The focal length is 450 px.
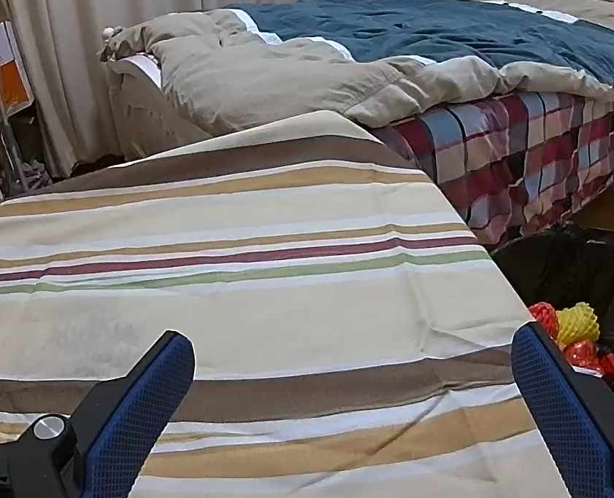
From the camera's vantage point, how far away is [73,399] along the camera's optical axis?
24.7 centimetres

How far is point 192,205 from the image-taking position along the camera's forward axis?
1.374ft

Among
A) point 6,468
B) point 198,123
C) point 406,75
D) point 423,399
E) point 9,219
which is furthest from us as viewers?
point 198,123

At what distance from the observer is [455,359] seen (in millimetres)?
251

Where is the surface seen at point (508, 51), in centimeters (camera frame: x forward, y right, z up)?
(70.3, 36.6, 36.1)

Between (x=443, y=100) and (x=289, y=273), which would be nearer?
(x=289, y=273)

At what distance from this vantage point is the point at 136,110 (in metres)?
1.384

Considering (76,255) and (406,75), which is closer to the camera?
(76,255)

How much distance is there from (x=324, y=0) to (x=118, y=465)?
194.7cm

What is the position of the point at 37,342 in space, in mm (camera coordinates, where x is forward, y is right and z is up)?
(285, -201, -72)

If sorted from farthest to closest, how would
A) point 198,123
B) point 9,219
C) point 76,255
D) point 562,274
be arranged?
point 198,123 > point 562,274 > point 9,219 > point 76,255

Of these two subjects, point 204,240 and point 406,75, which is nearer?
point 204,240

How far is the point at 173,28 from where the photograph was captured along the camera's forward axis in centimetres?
103.2

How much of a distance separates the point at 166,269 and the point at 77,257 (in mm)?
96

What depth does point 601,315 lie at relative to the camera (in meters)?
0.455

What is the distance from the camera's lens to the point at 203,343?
0.284 metres

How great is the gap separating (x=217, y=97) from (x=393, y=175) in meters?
0.328

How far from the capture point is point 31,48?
1490 mm

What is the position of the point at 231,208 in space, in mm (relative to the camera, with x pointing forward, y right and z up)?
(413, -71, 37)

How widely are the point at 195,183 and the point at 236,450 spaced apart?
294 mm

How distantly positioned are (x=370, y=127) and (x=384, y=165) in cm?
13.8

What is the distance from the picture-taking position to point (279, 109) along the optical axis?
1.807ft

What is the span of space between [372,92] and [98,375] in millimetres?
465
